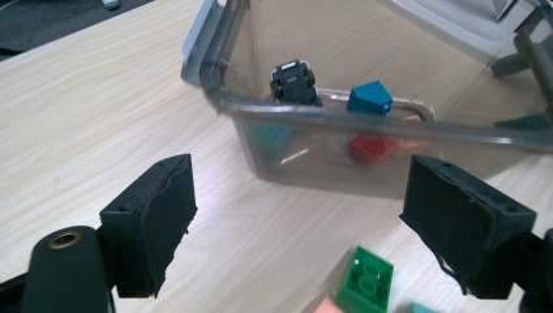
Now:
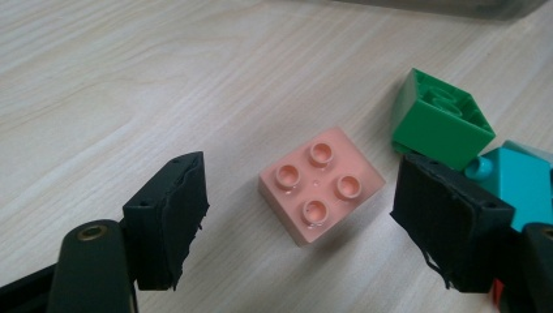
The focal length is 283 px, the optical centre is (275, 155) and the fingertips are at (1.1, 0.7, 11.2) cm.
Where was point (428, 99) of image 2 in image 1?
[355, 281]
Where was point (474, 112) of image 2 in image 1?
[385, 288]
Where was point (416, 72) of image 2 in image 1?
[358, 249]
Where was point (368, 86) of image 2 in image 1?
[332, 252]
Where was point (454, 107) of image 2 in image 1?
[373, 284]
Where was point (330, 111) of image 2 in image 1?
[306, 270]
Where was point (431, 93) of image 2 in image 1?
[361, 271]
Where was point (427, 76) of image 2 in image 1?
[365, 251]
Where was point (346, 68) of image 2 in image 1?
[319, 237]
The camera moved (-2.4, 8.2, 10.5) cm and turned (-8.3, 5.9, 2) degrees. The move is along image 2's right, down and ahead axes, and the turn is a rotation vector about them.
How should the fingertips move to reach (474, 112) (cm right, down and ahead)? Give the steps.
Same point in image 1: (385, 288)
Lens distortion: small
Corrected for the turn = (385, 288) rotated by (8.3, -5.9, -2) degrees = (351, 234)
Shift in x = 351 − 474 = -123 px
Pixels from centre = 351 − 275 = 76 px
Depth = (focal length × move right − pixels from centre × move ahead) / shift = (283 × (-2.4) − 76 × 10.5) / (-123) = (-679.2 − 798) / (-123) = -1477.2 / (-123) = 12.0 cm
Right of the camera = (x − centre x) × depth / focal length = (474 − 275) × 12.0 / 283 = 8.4 cm
Down from the camera = (y − centre y) × depth / focal length = (112 − 155) × 12.0 / 283 = -1.8 cm
From the fingertips = (right, down, depth) − fingertips = (8.4, -1.8, 12.0) − (1.1, 0.7, 11.2) = (7.3, -2.5, 0.8) cm
Between the fingers? no
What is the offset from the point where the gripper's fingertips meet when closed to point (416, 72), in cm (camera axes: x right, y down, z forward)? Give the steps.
Same point in image 1: (358, 249)
Lens distortion: small
Corrected for the turn = (358, 249) rotated by (8.3, -5.9, -2) degrees = (327, 201)
Shift in y = 201 − 72 = 129 px
Pixels from centre = 201 − 155 = 46 px
Depth = (focal length × move down − pixels from centre × move ahead) / shift = (283 × 8.2 − 46 × 10.5) / 129 = (2320.6 − 483) / 129 = 1837.6 / 129 = 14.2 cm
Right of the camera = (x − centre x) × depth / focal length = (416 − 275) × 14.2 / 283 = 7.1 cm
Down from the camera = (y − centre y) × depth / focal length = (72 − 155) × 14.2 / 283 = -4.2 cm
From the fingertips = (right, down, depth) − fingertips = (7.1, -4.2, 14.2) − (1.1, 0.7, 11.2) = (6.0, -4.9, 3.0) cm
Between the fingers? no
